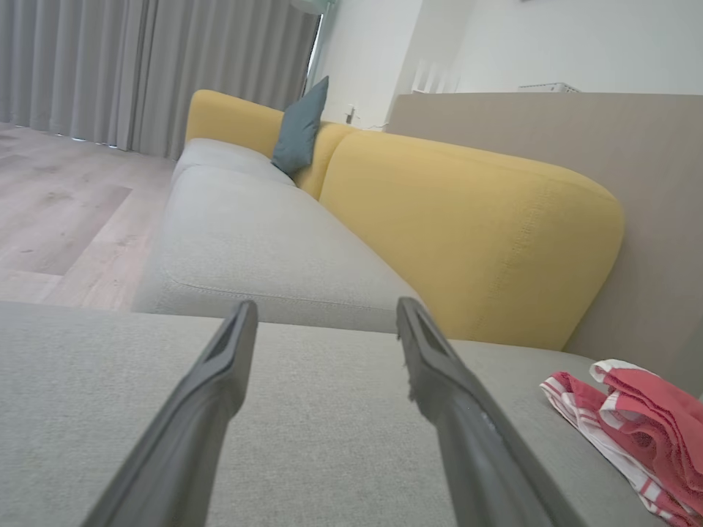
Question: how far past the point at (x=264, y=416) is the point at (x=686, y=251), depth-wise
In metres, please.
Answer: 0.413

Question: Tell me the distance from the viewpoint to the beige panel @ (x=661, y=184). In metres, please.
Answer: 0.748

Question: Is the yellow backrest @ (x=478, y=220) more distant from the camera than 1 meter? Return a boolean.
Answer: false

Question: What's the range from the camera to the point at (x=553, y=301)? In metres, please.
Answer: 0.752

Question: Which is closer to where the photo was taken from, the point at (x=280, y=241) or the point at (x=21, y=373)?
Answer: point at (x=21, y=373)

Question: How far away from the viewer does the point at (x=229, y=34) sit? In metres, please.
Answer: 3.137

